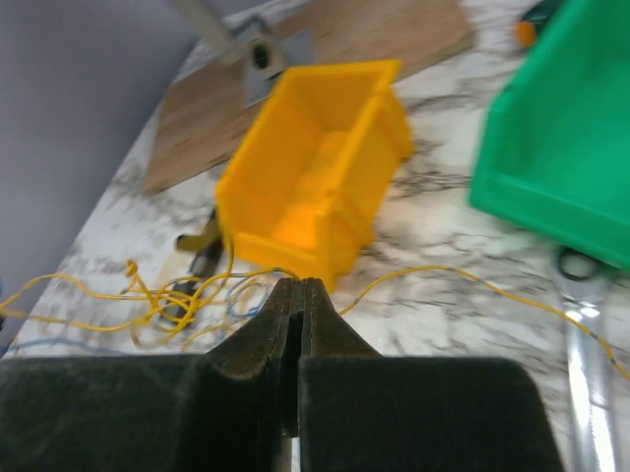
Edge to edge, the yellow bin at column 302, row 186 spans 0.130 metres.
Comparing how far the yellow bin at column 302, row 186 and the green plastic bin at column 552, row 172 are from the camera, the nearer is the green plastic bin.
